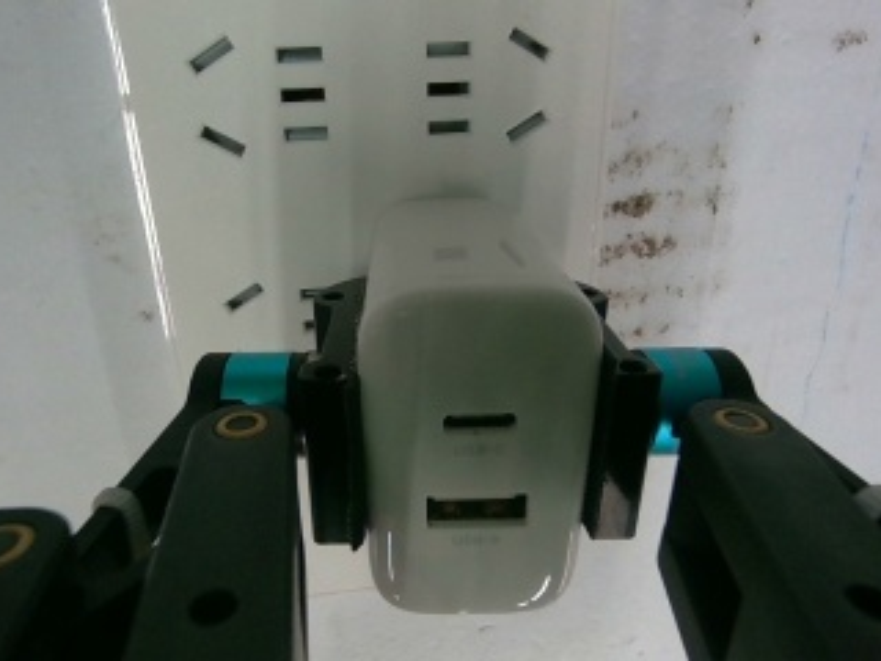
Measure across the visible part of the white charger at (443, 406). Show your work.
Physical span ≈ 3.2 cm
Endpoints: (362, 406), (593, 406)
Apparent span = 593 - 362 = 231 px
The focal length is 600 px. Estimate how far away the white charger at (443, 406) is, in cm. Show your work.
Distance = focal length * physical span / apparent span = 600 * 3.2 / 231 = 8.3 cm
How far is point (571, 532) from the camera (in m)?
0.088
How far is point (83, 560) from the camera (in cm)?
6.2
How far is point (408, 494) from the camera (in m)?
0.085
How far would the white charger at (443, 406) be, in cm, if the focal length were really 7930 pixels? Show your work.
Distance = focal length * physical span / apparent span = 7930 * 3.2 / 231 = 109.9 cm
